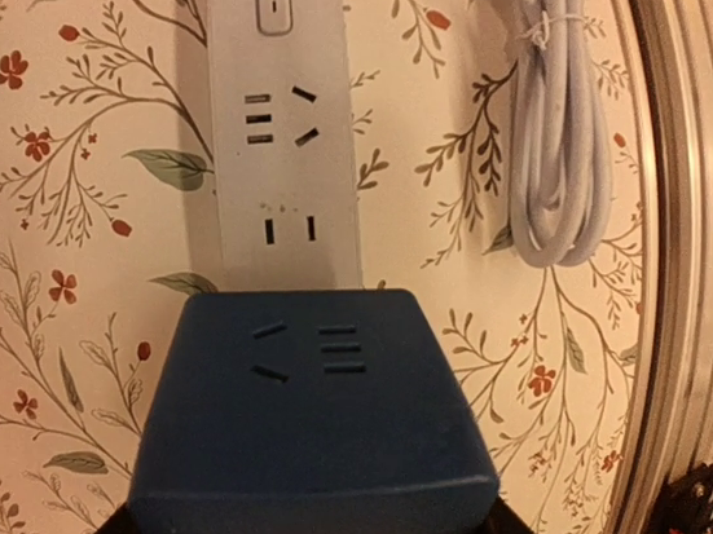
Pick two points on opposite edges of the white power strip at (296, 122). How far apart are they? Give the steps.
Physical size ≈ 4.2 cm
Edge pixels: (214, 127), (350, 119)
Size in pixels = √((350 - 214)² + (127 - 119)²) = 136 px
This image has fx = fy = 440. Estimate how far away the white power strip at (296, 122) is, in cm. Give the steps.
Distance = focal length · physical size / size in pixels = 440 · 4.2 / 136 = 13.6 cm
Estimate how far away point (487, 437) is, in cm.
18.7
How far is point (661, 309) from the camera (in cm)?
19.9
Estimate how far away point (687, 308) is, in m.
0.192
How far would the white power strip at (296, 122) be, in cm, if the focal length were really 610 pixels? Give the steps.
Distance = focal length · physical size / size in pixels = 610 · 4.2 / 136 = 18.8 cm
